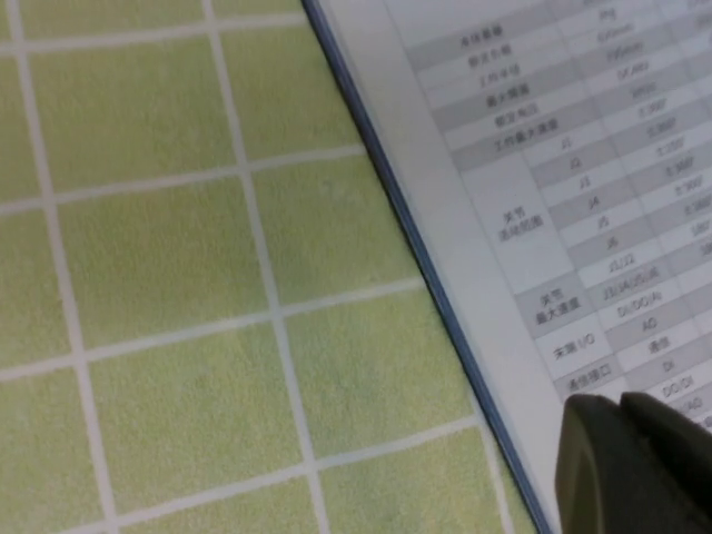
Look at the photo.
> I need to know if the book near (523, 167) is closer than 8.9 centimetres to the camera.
no
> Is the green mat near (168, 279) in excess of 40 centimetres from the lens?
no
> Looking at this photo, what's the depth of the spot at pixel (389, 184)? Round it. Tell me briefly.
Roughly 19 centimetres from the viewpoint.
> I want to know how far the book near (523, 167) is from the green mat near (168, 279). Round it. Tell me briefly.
About 11 centimetres.
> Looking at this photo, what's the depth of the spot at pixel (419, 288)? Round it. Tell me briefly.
About 19 centimetres.
